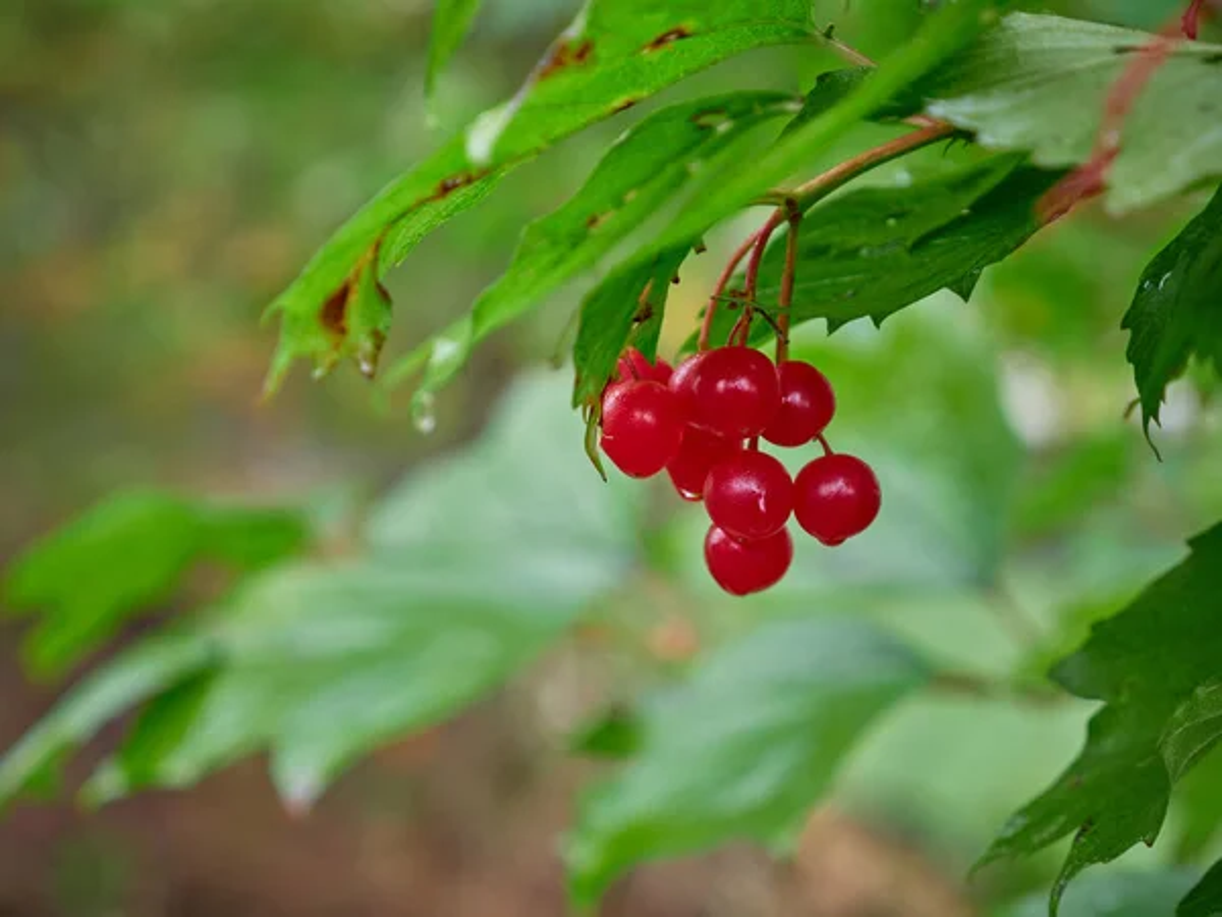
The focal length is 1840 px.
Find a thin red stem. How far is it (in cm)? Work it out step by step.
Position in the image: (787, 286)
Edge pixels: (779, 363), (795, 208)
Size in the image = √((795 − 779)² + (363 − 208)²) = 156 px
Real size ≈ 1.5 cm
Depth = focal length × real size / size in the image = 1840 × 1.5 / 156 = 17.7 cm
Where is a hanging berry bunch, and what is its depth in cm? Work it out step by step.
Position in the image: (730, 437)
Edge pixels: (709, 302), (787, 567)
Size in the image = √((787 − 709)² + (567 − 302)²) = 276 px
Real size ≈ 2.9 cm
Depth = focal length × real size / size in the image = 1840 × 2.9 / 276 = 19.3 cm
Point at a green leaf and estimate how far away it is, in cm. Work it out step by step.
Position in the image: (603, 214)
Edge pixels: (387, 382), (774, 92)
Size in the image = √((774 − 387)² + (382 − 92)²) = 484 px
Real size ≈ 4.4 cm
Depth = focal length × real size / size in the image = 1840 × 4.4 / 484 = 16.7 cm
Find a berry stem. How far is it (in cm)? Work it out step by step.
Position in the image: (805, 204)
Edge pixels: (697, 341), (939, 121)
Size in the image = √((939 − 697)² + (341 − 121)²) = 327 px
Real size ≈ 3.1 cm
Depth = focal length × real size / size in the image = 1840 × 3.1 / 327 = 17.4 cm
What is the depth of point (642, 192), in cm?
16.6
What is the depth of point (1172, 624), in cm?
19.3
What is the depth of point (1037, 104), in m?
0.159
